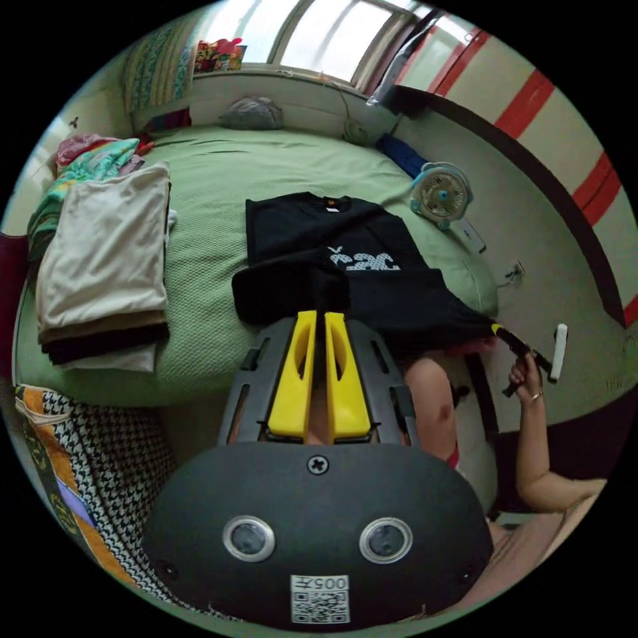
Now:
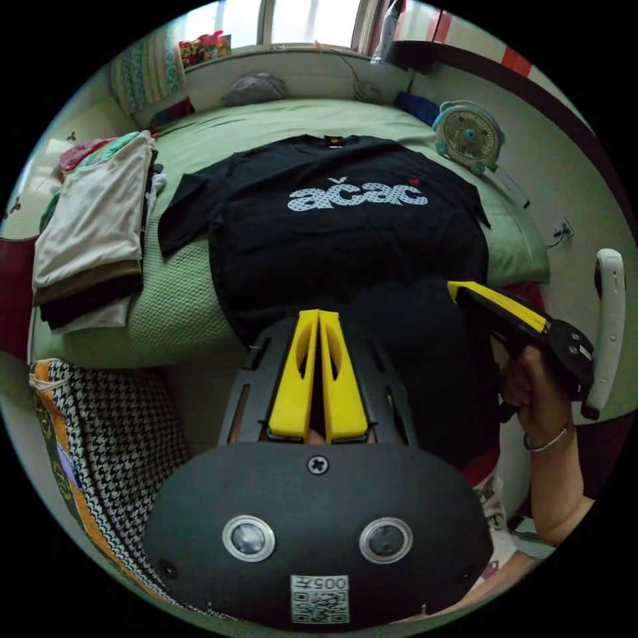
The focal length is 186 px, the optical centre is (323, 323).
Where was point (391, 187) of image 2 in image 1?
[374, 257]
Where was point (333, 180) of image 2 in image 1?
[331, 249]
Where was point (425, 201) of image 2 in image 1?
[398, 268]
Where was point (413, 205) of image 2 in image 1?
[390, 271]
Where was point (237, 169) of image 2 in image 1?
[249, 223]
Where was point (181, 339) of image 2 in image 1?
[212, 384]
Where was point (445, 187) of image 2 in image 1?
[415, 252]
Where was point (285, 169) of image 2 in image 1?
[294, 234]
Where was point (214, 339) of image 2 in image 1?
hidden
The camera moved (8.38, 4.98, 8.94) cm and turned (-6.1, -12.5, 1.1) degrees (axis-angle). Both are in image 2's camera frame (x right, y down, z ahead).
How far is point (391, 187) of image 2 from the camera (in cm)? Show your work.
Match in image 1: (374, 257)
Lens distortion: too large to triangulate
Estimated depth ≈ 28.7 cm
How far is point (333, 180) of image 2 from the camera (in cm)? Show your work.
Match in image 1: (331, 249)
Lens distortion: too large to triangulate
Estimated depth ≈ 28.1 cm
